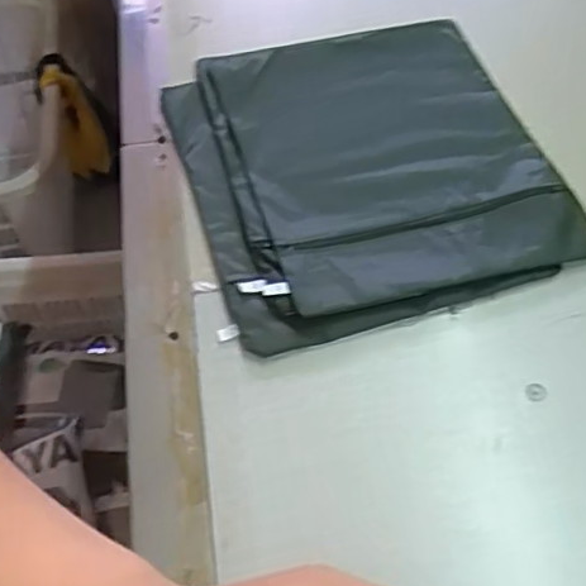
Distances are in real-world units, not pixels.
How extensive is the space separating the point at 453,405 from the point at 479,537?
88 millimetres

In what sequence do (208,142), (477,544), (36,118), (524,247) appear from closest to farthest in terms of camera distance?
(477,544) → (524,247) → (208,142) → (36,118)

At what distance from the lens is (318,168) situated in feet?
2.078

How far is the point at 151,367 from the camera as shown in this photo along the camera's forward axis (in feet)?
1.705

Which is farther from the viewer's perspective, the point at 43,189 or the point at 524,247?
the point at 43,189

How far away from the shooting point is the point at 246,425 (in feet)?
1.637

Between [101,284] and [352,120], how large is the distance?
579mm

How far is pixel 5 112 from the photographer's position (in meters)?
1.617

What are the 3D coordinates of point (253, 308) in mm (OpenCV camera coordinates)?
(-29, 11, 541)

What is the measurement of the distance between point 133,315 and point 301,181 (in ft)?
0.622

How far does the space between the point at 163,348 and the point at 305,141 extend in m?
0.241

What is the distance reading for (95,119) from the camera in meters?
1.373

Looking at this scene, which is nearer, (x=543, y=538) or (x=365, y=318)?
(x=543, y=538)

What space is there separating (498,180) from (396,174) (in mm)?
89

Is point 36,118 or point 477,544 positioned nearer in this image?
point 477,544

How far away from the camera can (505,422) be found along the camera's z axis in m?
0.499

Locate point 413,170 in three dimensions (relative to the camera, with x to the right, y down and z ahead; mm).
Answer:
(109, -111, 640)

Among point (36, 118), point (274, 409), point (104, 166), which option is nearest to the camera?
point (274, 409)

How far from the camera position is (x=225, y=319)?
0.541 meters

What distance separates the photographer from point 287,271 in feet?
1.806

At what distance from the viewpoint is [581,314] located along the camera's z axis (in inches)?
21.62

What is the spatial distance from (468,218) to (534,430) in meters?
0.187

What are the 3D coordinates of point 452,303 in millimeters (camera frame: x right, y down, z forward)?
(124, 8, 551)
